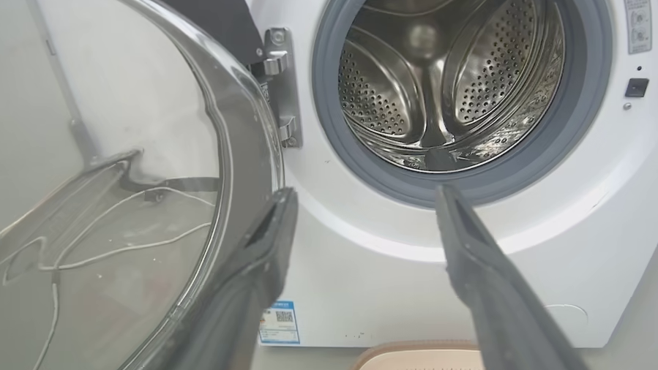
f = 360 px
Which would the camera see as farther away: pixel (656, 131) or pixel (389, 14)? pixel (389, 14)
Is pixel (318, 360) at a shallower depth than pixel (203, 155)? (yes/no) no
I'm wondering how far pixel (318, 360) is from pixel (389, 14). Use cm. 67.5
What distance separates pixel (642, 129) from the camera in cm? 38.5
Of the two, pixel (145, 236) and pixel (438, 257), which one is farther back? pixel (438, 257)
